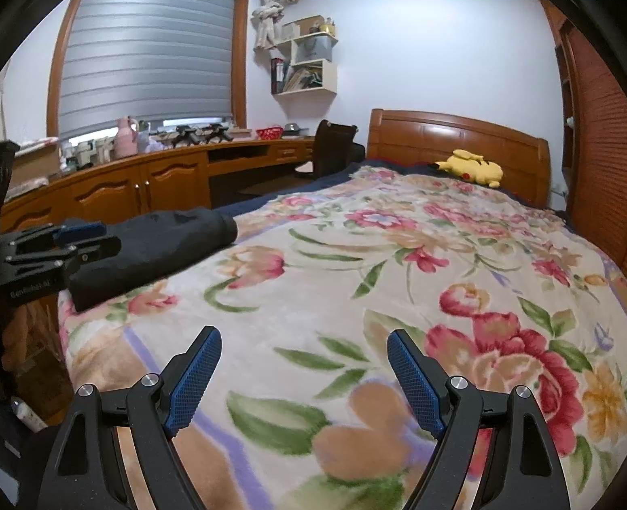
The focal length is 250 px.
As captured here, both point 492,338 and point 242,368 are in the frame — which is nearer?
point 242,368

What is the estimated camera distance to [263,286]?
1.254ft

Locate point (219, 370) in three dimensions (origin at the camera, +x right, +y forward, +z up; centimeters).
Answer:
(-9.8, 22.8, -12.0)

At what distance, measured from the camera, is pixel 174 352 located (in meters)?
0.231

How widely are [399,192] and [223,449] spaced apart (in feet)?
3.801

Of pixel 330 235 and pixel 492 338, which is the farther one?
pixel 330 235

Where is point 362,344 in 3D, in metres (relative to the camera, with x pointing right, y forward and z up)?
(0.058, 0.274, -0.103)

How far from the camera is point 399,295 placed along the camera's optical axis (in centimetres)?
36.9

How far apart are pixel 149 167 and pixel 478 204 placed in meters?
1.596

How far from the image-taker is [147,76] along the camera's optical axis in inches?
39.94

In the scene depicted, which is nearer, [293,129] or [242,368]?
[242,368]

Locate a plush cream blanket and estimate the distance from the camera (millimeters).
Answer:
[351,285], 393 millimeters

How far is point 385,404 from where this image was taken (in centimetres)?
19.5

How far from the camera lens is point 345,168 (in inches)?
61.16

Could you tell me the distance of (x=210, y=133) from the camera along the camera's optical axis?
1.331 metres

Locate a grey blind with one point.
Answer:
(149, 59)

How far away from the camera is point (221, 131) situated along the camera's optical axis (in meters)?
1.339

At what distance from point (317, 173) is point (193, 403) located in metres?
1.371

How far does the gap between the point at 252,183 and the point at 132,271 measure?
138.3cm
